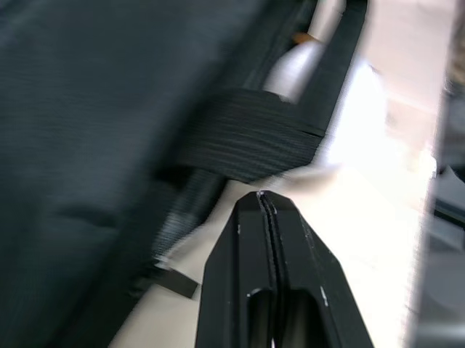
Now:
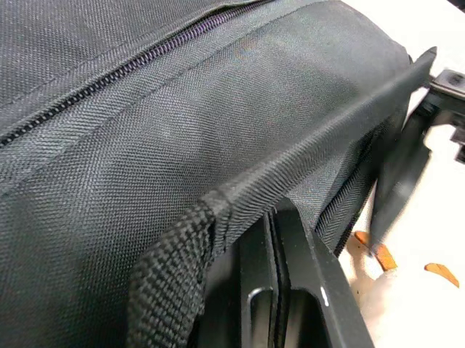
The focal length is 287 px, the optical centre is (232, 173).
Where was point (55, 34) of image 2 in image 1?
out of view
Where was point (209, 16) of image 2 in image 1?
out of view
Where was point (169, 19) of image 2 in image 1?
out of view
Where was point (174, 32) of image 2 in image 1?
out of view
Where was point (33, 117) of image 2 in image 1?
out of view
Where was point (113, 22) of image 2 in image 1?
out of view
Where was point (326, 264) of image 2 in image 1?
on the gripper
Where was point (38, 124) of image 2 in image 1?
out of view
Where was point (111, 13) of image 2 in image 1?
out of view
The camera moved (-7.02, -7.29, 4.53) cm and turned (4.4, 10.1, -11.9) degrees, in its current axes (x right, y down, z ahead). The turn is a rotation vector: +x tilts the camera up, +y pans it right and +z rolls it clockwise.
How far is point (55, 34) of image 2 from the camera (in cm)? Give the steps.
In image 1: out of view, so can't triangulate
Estimated depth ~ 9.8 cm
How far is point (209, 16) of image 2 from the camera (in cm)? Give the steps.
In image 1: out of view, so can't triangulate
Estimated depth ~ 11.8 cm
